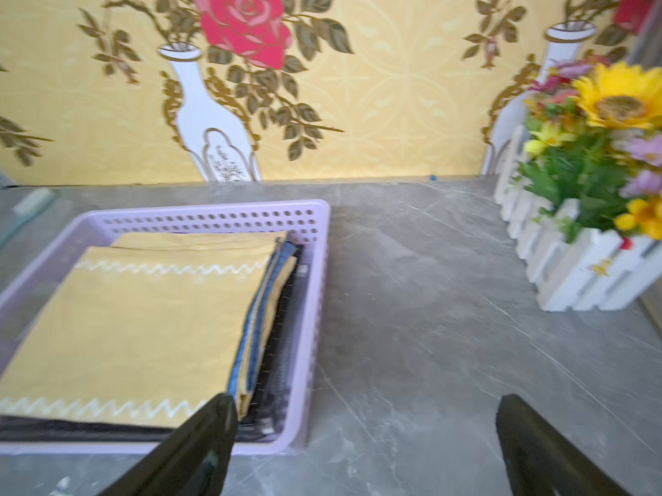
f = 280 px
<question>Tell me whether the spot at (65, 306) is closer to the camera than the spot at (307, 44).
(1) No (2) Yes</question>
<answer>(2)</answer>
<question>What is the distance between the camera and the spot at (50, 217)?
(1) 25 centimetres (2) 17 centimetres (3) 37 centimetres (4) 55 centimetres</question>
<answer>(4)</answer>
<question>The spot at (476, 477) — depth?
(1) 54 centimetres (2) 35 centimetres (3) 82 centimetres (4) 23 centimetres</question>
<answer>(4)</answer>
